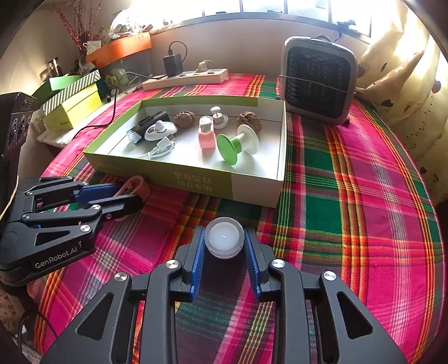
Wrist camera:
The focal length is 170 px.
For the spot at pixel (252, 239) and the spot at pixel (331, 280), which is farther from the camera?
Answer: The spot at pixel (252, 239).
Looking at this photo, what's the depth of the spot at pixel (149, 175) in mm?
Answer: 156 millimeters.
How much farther off is the spot at pixel (308, 83) than the spot at pixel (280, 203) in mm?
Answer: 47 millimeters.
